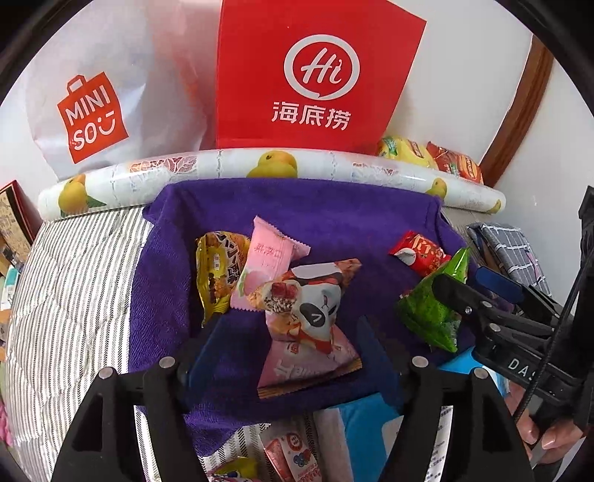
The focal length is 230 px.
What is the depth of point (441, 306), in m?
0.141
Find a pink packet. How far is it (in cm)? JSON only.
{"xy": [267, 263], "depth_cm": 15.8}
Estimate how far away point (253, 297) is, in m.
0.139
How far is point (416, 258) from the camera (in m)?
0.218
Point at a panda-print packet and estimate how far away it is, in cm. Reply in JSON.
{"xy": [316, 308], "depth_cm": 11.9}
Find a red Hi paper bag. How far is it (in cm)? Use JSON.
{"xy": [316, 74], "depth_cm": 18.8}
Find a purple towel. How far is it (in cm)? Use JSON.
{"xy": [334, 223], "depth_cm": 24.8}
